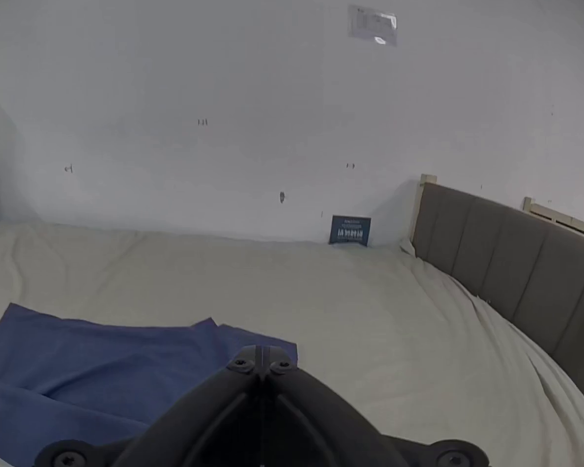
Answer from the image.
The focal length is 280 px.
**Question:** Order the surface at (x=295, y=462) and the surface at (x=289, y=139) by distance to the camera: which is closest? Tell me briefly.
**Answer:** The surface at (x=295, y=462), it seems.

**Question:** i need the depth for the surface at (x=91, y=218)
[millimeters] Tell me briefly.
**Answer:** About 1046 mm.

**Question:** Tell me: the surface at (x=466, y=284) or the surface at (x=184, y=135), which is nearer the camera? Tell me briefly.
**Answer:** The surface at (x=466, y=284), I think.

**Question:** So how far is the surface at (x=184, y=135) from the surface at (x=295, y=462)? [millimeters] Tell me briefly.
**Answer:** I'd say 1134 mm.

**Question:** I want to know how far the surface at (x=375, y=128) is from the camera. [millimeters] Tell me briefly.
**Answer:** 1101 mm, roughly.

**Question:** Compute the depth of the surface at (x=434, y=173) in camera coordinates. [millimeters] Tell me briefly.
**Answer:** It's about 1191 mm away.

